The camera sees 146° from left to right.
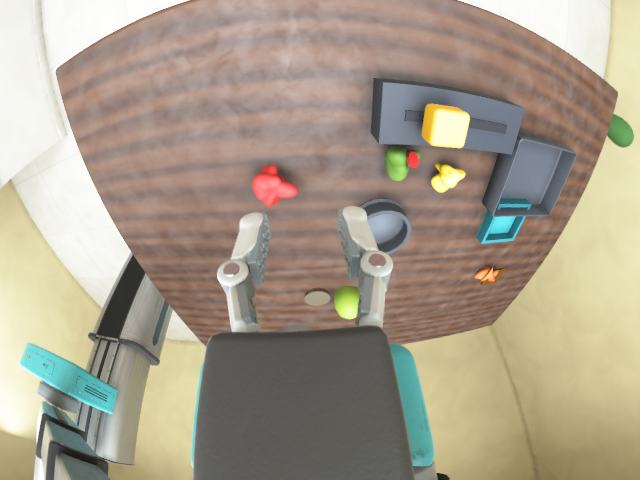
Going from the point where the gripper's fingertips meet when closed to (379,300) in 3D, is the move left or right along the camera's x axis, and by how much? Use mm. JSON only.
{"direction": "right", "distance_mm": 28}

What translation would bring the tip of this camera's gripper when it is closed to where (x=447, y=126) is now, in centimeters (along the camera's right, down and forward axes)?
(16.5, -13.7, 14.2)

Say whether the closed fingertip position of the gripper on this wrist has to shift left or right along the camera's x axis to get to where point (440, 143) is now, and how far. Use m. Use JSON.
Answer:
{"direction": "right", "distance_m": 0.160}

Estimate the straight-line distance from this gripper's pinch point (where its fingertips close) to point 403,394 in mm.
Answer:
86

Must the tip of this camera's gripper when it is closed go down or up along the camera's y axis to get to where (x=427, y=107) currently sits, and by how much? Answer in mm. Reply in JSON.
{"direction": "up", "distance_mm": 166}

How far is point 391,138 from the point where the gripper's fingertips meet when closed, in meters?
0.275

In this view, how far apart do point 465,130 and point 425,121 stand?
0.054m

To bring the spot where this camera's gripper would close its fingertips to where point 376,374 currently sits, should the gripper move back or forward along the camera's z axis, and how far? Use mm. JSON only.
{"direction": "back", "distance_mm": 87}

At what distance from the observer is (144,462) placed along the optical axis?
1.426m

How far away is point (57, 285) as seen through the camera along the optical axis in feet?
4.949

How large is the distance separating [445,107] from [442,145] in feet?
0.165

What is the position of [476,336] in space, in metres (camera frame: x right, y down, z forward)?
(1.920, 1.184, 2.522)

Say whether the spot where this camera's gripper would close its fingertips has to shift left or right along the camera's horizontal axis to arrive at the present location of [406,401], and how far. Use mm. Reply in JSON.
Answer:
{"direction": "right", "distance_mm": 27}

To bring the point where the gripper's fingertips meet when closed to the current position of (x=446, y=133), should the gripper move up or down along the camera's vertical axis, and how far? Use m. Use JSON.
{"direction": "up", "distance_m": 0.130}

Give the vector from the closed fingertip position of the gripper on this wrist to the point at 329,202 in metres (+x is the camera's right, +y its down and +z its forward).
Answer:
(0.025, -0.066, 0.340)

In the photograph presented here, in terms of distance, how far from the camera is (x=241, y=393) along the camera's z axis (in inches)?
1.22

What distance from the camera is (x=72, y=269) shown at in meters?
1.684

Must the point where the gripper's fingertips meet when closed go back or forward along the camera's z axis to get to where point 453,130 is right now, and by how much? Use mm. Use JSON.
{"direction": "forward", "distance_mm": 145}

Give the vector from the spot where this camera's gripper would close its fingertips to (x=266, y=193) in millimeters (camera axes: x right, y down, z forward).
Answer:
(-77, -71, 270)

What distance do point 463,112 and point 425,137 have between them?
63mm
